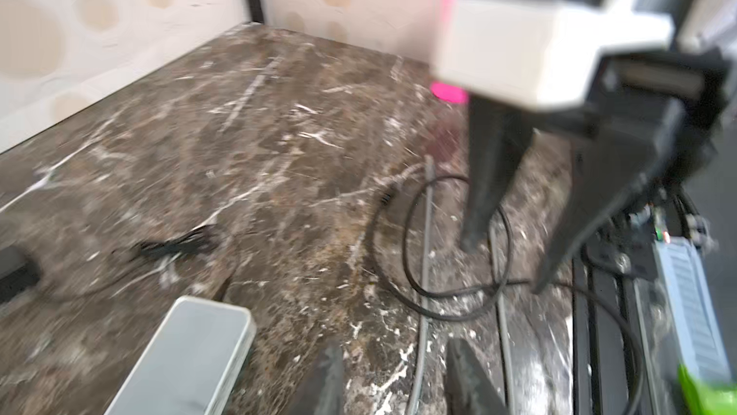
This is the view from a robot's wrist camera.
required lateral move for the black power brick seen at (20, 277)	left
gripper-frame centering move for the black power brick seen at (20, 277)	left by 0.335 metres / down by 0.123 metres
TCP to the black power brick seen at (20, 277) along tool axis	0.167 metres
